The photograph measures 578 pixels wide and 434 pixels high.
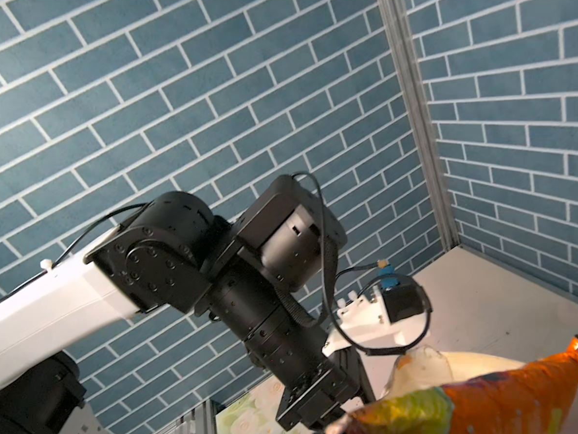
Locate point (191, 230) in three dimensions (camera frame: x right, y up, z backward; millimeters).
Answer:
(-71, -11, -255)

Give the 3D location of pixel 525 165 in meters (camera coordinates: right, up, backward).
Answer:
(0.418, 0.085, -0.551)

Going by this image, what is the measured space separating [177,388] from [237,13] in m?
0.72

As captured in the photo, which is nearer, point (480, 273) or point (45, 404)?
point (45, 404)

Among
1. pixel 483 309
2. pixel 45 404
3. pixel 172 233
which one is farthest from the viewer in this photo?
pixel 483 309

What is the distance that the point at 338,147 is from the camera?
2.391 ft

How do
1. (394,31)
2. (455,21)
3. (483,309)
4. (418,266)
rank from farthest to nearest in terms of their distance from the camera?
(418,266) → (394,31) → (483,309) → (455,21)

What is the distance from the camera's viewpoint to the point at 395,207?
803mm

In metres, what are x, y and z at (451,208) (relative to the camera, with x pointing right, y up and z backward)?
(0.418, 0.018, -0.810)

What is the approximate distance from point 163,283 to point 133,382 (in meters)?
0.60

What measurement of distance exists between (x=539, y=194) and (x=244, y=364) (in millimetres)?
706

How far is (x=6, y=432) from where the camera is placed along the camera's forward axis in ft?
0.99

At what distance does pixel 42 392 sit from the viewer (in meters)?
0.34

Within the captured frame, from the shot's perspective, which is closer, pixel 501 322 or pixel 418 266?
pixel 501 322

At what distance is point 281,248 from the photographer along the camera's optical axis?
233mm

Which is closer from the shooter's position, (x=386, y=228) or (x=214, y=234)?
(x=214, y=234)

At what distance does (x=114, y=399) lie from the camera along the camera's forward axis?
71.1 centimetres

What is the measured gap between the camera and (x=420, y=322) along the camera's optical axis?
0.25 metres

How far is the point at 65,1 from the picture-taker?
1.832 feet

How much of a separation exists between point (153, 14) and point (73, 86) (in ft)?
0.54

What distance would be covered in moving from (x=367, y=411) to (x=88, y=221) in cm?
66.0

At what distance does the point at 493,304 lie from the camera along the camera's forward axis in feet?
2.02

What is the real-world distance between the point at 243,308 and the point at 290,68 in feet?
1.74
